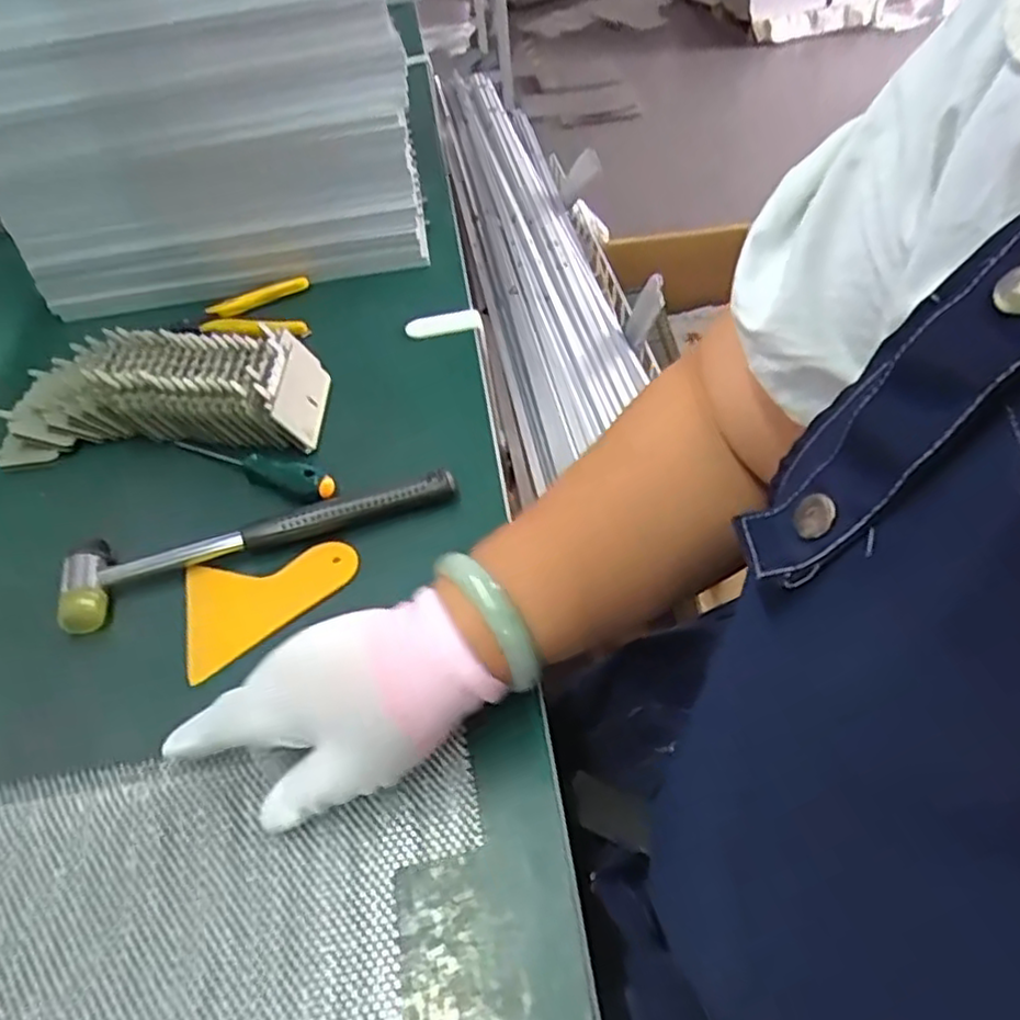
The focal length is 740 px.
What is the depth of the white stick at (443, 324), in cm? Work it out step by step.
Opposite edges: (404, 331), (481, 318)
Actual size ≈ 6.3 cm
Apparent size = √((481 - 404)² + (331 - 318)²) = 78 px
Depth = focal length · actual size / apparent size = 740 · 6.3 / 78 = 59.8 cm
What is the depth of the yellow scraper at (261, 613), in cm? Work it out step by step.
Opposite edges: (185, 666), (357, 551)
Actual size ≈ 12.2 cm
Apparent size = √((357 - 185)² + (666 - 551)²) = 207 px
Depth = focal length · actual size / apparent size = 740 · 12.2 / 207 = 43.6 cm
